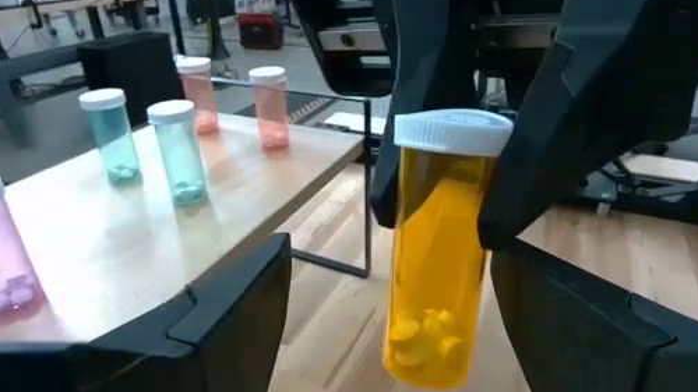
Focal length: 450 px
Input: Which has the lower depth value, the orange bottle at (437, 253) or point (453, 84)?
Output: the orange bottle at (437, 253)
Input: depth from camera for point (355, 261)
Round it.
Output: 47 cm
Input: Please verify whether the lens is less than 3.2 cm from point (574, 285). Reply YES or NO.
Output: NO
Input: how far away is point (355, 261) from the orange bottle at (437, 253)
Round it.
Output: 38 cm
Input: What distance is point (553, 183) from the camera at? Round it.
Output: 10 cm
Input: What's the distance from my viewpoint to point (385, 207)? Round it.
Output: 11 cm
